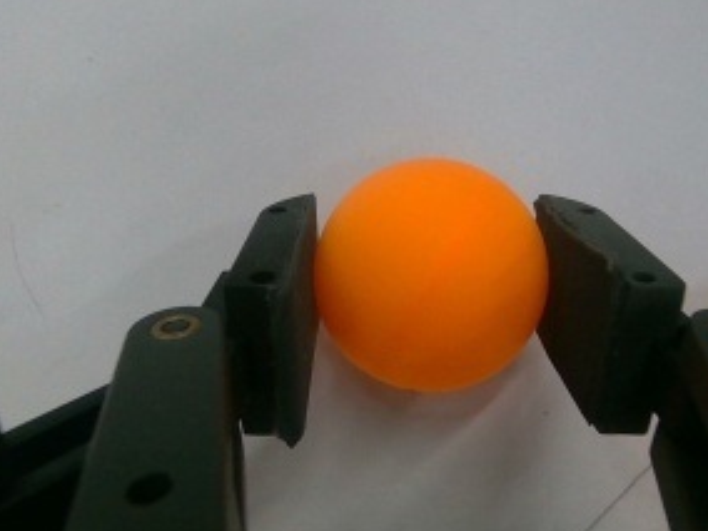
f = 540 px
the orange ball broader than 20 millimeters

Yes

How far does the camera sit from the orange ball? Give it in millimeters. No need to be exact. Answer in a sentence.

The distance between the camera and the orange ball comes out to 83 millimeters.

